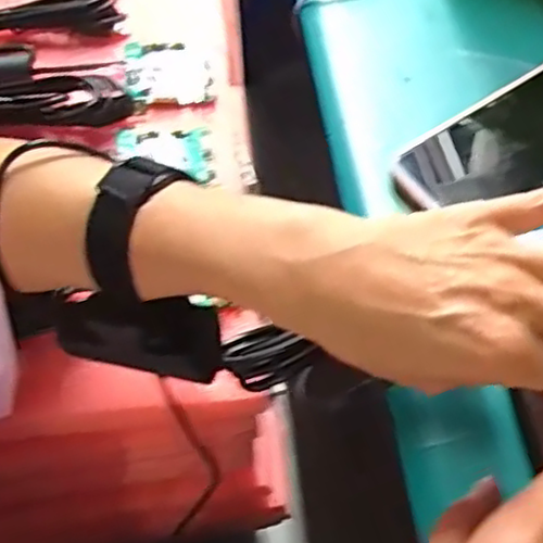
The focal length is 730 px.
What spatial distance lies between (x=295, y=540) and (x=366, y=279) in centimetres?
92.8

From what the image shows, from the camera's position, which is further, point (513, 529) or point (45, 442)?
point (45, 442)

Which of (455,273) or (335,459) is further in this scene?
(335,459)

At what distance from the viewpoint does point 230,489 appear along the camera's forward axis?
1.549 ft

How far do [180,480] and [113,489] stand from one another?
1.58 inches

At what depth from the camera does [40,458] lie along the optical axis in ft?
1.359

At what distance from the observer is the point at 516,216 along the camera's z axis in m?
0.270

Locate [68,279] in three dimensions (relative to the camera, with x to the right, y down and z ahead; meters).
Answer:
(-0.088, 0.003, 0.323)

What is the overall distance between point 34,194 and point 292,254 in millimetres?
117

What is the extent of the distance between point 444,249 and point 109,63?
32.0cm

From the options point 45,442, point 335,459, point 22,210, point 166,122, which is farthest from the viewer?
point 335,459

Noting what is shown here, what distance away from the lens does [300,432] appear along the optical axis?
1.128 meters

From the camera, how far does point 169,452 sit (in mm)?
434

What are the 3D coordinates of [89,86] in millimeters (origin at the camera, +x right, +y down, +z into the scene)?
(-116, -118, 460)

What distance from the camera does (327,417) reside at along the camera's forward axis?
1.115 metres

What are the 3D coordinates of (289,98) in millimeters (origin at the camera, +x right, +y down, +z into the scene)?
(40, -386, 1598)

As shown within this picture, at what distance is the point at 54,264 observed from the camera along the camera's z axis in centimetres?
31.8

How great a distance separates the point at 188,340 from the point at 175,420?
3.85 inches

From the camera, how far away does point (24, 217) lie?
31.0 centimetres

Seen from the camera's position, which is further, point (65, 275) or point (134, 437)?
point (134, 437)

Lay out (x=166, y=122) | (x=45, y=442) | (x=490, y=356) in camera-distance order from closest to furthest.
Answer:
(x=490, y=356)
(x=45, y=442)
(x=166, y=122)

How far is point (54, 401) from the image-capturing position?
1.236 ft
